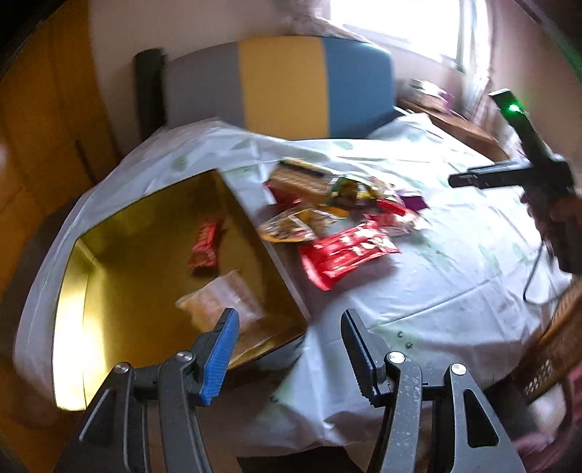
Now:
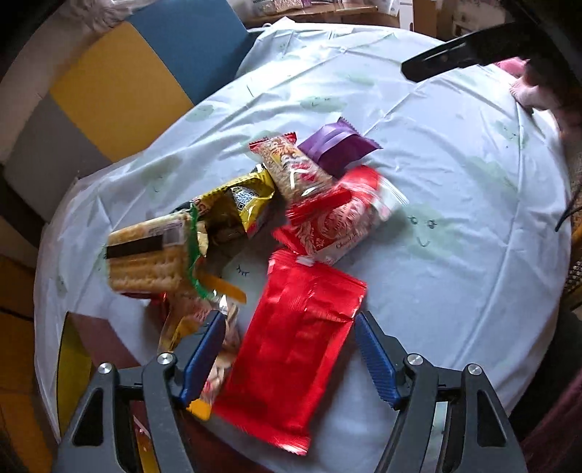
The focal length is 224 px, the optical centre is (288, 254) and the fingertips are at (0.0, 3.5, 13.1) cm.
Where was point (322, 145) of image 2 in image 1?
[404, 193]
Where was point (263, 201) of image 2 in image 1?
[368, 196]
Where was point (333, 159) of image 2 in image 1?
[406, 202]
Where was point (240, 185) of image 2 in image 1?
[363, 184]
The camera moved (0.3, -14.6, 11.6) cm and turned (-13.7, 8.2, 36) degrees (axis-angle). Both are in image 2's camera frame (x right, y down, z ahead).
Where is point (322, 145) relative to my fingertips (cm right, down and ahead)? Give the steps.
Match in image 1: (404, 193)
Lens distortion: too large to triangulate
Depth ≈ 16.0 cm
Right of the camera ≈ 2.6 cm
Down from the camera ≈ -8.5 cm
From the fingertips = (right, down, depth) − fingertips = (2.6, -8.5, 16.0) − (0.0, 3.5, 13.1) = (2.6, -12.0, 2.9) cm
Would closing now pinch that exact spot? no
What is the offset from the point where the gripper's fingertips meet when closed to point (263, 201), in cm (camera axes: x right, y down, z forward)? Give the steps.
Match in image 1: (368, 196)
Lens distortion: too large to triangulate
Depth ≈ 15.3 cm
Right of the camera = (x − centre x) × depth / focal length = (263 − 288) × 15.3 / 224 = -1.7 cm
Down from the camera = (y − centre y) × depth / focal length = (201 − 254) × 15.3 / 224 = -3.6 cm
From the fingertips = (right, down, depth) − fingertips = (-1.7, -3.6, 15.3) − (0.0, 3.5, 13.1) = (-1.7, -7.1, 2.2) cm
Would closing now pinch that exact spot? no
